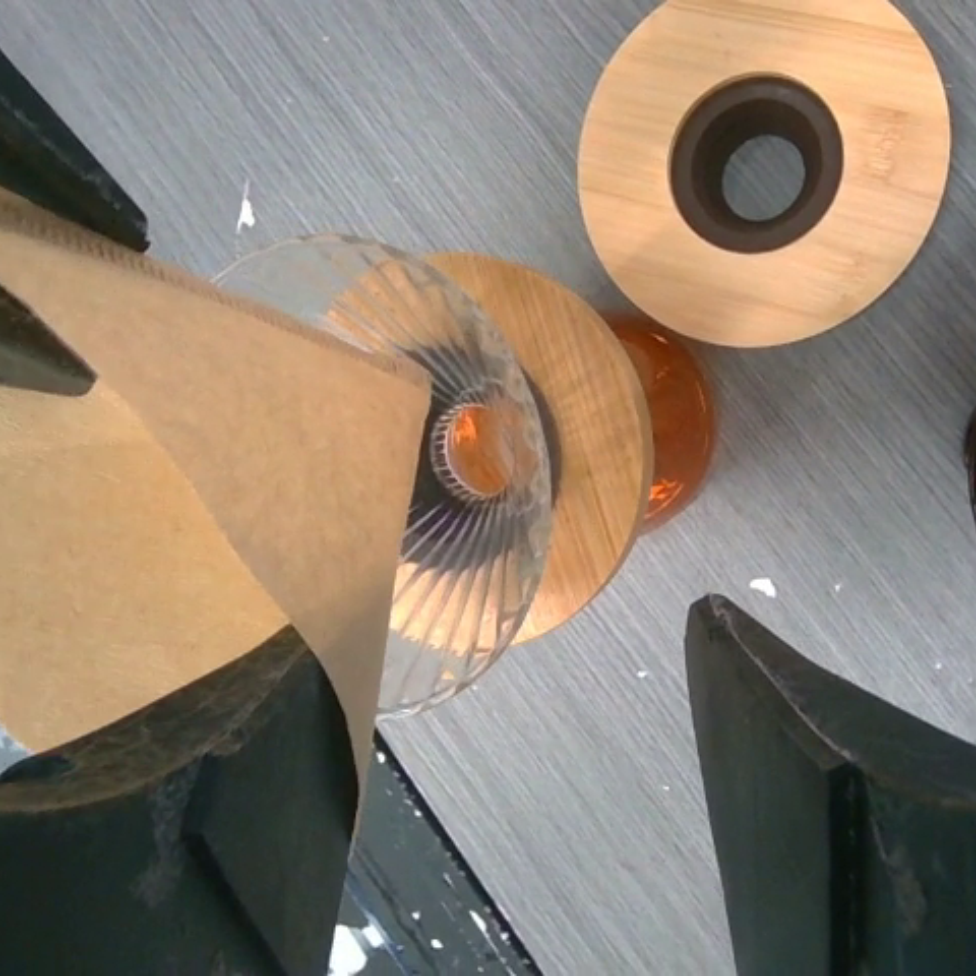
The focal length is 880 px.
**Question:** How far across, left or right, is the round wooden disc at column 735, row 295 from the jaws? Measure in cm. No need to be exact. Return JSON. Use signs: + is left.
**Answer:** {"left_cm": -7}

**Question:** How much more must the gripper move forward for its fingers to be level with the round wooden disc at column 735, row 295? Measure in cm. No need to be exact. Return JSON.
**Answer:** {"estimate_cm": 16}

